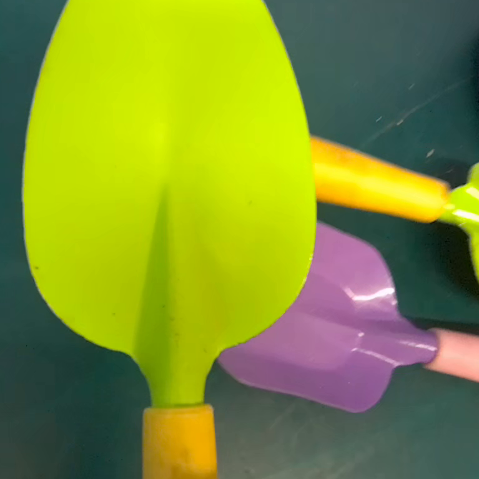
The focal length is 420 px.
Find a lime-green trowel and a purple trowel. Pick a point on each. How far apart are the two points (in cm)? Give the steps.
Lime-green trowel: at (172, 187), depth: about 9.6 cm
Purple trowel: at (330, 353), depth: about 17.0 cm
Difference in the image plane: about 7.9 cm
Depth difference = 17.0 - 9.6 = 7.4 cm
Distance = sqrt(difference in the image plane^2 + depth difference^2) = sqrt(7.9^2 + 7.4^2) = 10.8 cm
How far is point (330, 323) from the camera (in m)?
0.172
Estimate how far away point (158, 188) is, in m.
0.096
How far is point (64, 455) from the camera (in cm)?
15.2
